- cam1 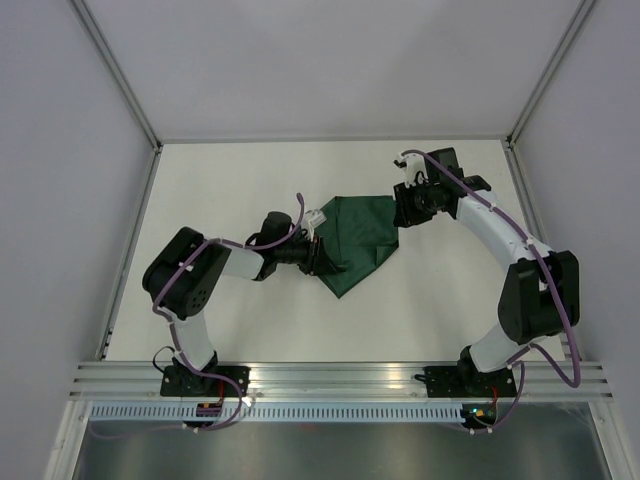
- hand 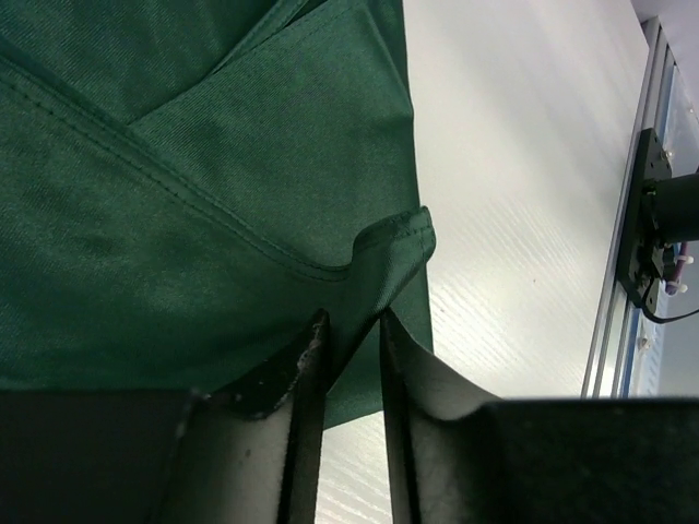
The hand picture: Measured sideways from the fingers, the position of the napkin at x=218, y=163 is 4.5 centimeters to the left.
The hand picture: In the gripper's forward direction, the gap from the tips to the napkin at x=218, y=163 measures 3.9 centimeters.
